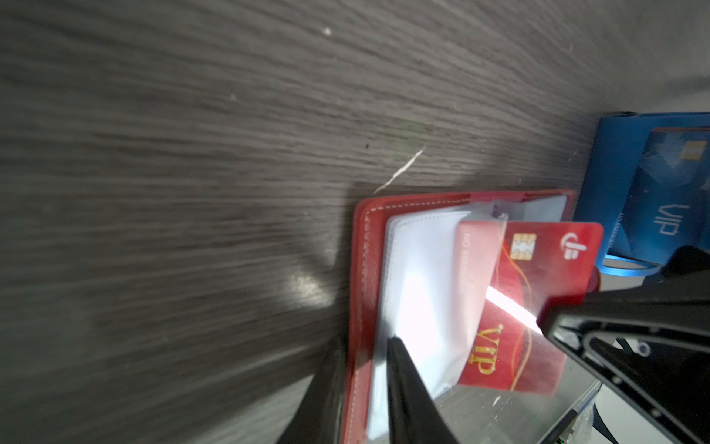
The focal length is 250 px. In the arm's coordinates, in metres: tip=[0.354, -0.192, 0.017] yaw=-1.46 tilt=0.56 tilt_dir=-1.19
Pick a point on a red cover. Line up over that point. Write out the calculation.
Red cover: pixel (361, 288)
Going straight down, the gripper lands at: (357, 357)
Error right in the image ≈ 0.002 m
Error up in the image ≈ 0.028 m
Image right, in the arm's axes = (cos(yaw), sin(yaw)) = (cos(-1.46), sin(-1.46)) = (0.111, -0.994)
Image up, in the arm's axes = (-sin(yaw), cos(yaw)) = (0.994, 0.111)
Move = error right × image right + error up × image up = 0.002 × (0.111, -0.994) + 0.028 × (0.994, 0.111) = (0.028, 0.001) m
Goal = tip + move = (0.354, -0.192) + (0.028, 0.001) = (0.382, -0.191) m
Length of the move = √(0.028² + 0.001²) = 0.028 m
Already lined up (within 0.02 m)? 0.028 ≥ 0.02, so no
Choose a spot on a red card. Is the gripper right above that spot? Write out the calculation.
Red card: pixel (537, 269)
Going straight down, the gripper lands at: (357, 357)
Error right in the image ≈ 0.066 m
Error up in the image ≈ 0.028 m
Image right, in the arm's axes = (cos(yaw), sin(yaw)) = (cos(-1.46), sin(-1.46)) = (0.111, -0.994)
Image up, in the arm's axes = (-sin(yaw), cos(yaw)) = (0.994, 0.111)
Move = error right × image right + error up × image up = 0.066 × (0.111, -0.994) + 0.028 × (0.994, 0.111) = (0.035, -0.062) m
Goal = tip + move = (0.354, -0.192) + (0.035, -0.062) = (0.389, -0.254) m
Length of the move = √(0.035² + (-0.062)²) = 0.071 m
Lined up (within 0.02 m)? 0.071 ≥ 0.02, so no
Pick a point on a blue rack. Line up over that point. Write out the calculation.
Blue rack: pixel (611, 173)
Going straight down, the gripper lands at: (357, 357)
Error right in the image ≈ 0.195 m
Error up in the image ≈ 0.049 m
Image right, in the arm's axes = (cos(yaw), sin(yaw)) = (cos(-1.46), sin(-1.46)) = (0.111, -0.994)
Image up, in the arm's axes = (-sin(yaw), cos(yaw)) = (0.994, 0.111)
Move = error right × image right + error up × image up = 0.195 × (0.111, -0.994) + 0.049 × (0.994, 0.111) = (0.070, -0.188) m
Goal = tip + move = (0.354, -0.192) + (0.070, -0.188) = (0.424, -0.380) m
Length of the move = √(0.070² + (-0.188)²) = 0.201 m
Already lined up (within 0.02 m)? 0.201 ≥ 0.02, so no
